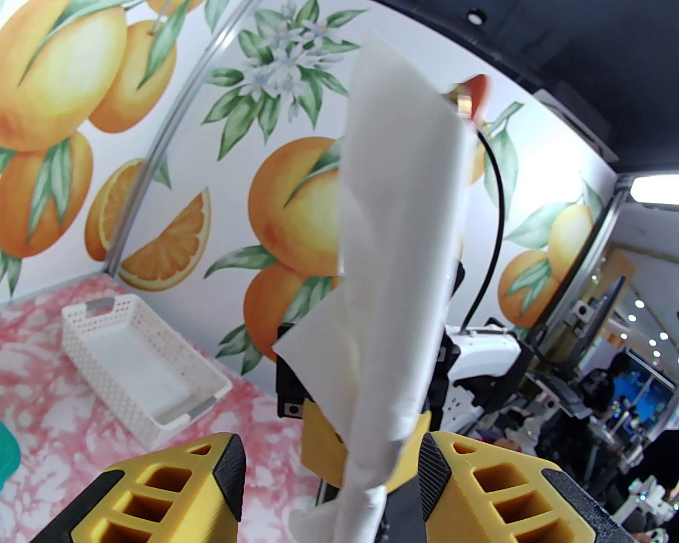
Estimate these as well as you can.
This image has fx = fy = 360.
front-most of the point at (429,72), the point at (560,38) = point at (429,72)
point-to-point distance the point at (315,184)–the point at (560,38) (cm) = 287.8
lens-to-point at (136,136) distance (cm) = 67.3
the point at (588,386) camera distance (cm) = 259.6
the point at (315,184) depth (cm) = 75.5
